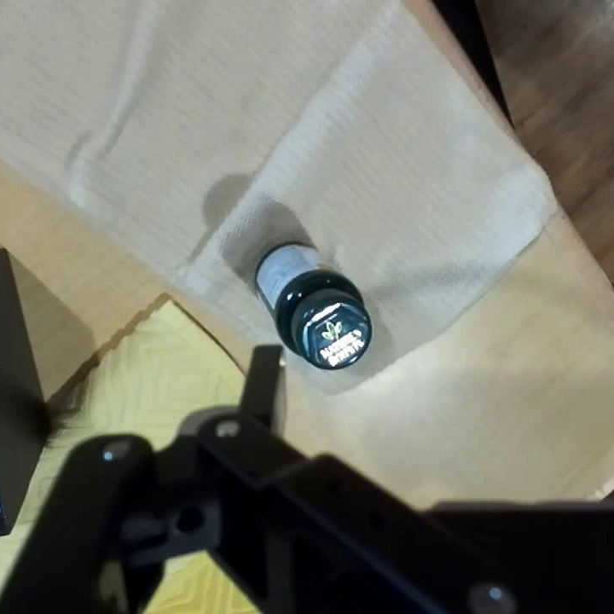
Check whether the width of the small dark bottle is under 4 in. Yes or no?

Yes.

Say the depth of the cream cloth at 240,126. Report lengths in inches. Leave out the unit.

14.6

